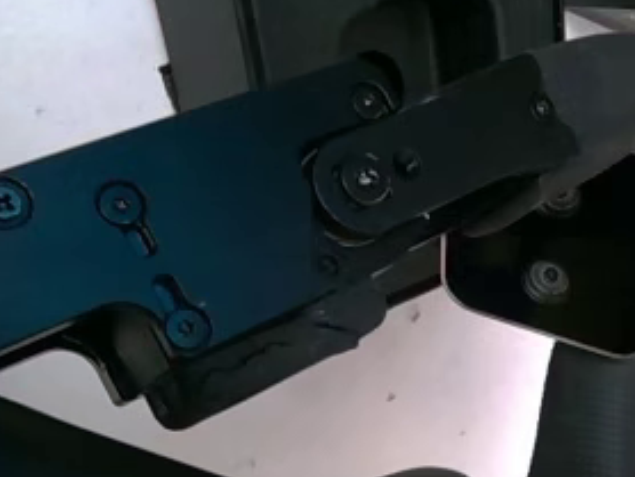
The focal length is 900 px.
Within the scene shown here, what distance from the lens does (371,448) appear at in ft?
0.866

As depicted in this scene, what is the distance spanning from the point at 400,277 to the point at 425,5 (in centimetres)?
6.1

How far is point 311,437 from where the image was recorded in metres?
0.251

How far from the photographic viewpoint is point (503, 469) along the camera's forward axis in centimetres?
30.0

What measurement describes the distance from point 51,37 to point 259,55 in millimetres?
46

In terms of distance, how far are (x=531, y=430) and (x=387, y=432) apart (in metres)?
0.066

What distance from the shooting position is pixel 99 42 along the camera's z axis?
0.654 feet

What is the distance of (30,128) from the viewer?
0.196 meters

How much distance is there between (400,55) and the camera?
0.709 ft

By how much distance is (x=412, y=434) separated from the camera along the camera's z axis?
27.2cm

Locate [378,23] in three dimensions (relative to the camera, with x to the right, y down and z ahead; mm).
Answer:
(14, -47, 207)

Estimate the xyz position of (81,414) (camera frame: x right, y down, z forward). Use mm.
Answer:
(-54, 41, 214)

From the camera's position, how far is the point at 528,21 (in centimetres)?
20.9

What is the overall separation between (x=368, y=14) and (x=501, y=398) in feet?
0.480

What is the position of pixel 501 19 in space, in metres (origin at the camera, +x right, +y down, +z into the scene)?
(0.042, -0.049, 0.205)

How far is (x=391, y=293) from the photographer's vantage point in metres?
0.206
